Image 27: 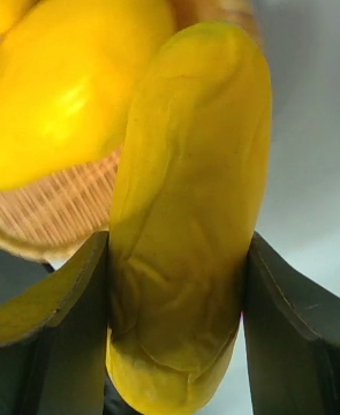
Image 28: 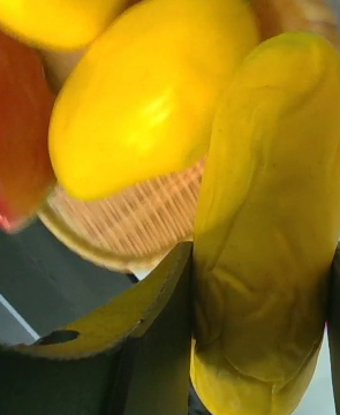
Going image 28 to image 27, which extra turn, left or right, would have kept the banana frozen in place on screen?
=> left
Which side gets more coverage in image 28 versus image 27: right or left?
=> left
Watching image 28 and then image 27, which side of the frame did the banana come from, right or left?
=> right
